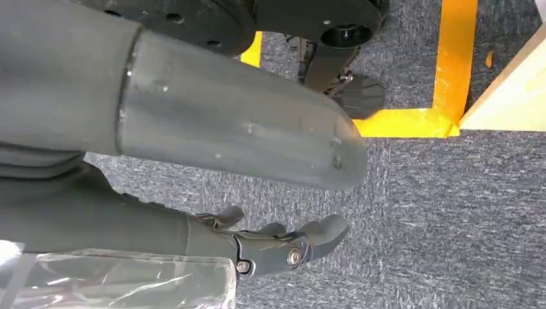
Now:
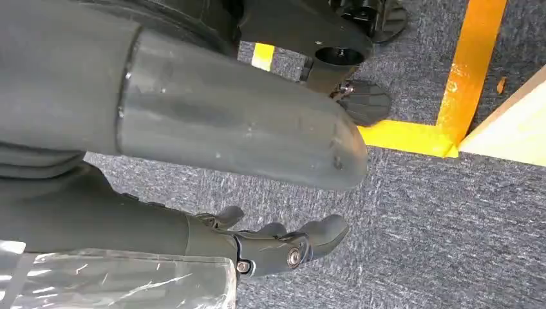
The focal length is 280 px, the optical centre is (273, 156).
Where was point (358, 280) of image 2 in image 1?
[380, 275]
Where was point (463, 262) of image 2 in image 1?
[484, 239]
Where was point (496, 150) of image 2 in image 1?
[496, 122]
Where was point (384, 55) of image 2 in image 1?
[370, 48]
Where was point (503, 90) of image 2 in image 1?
[492, 64]
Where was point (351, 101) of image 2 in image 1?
[346, 96]
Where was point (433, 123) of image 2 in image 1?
[430, 105]
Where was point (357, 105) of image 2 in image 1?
[352, 99]
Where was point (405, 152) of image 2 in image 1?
[407, 139]
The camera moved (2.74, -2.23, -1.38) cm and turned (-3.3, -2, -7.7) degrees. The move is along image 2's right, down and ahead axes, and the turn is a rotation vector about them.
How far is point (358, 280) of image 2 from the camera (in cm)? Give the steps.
Same point in image 1: (380, 275)
Lens distortion: small
Without the rotation = (380, 275) rotated by (3.3, 2, 7.7) degrees = (373, 271)
Parallax in x = 373 - 358 = 15 px
Pixels from centre = 373 - 273 = 100 px
Depth = (focal length * move right - pixels from centre * move ahead) / parallax = (280 * 2.74 - 100 * (-1.38)) / 15 = (767.2 - (-138)) / 15 = 905.2 / 15 = 60.3 cm
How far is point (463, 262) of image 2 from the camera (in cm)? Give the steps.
Same point in image 1: (484, 239)
Lens distortion: small
Without the rotation = (484, 239) rotated by (3.3, 2, 7.7) degrees = (483, 252)
Parallax in x = 483 - 463 = 20 px
Pixels from centre = 483 - 273 = 210 px
Depth = (focal length * move right - pixels from centre * move ahead) / parallax = (280 * 2.74 - 210 * (-1.38)) / 20 = (767.2 - (-289.8)) / 20 = 1057 / 20 = 52.9 cm
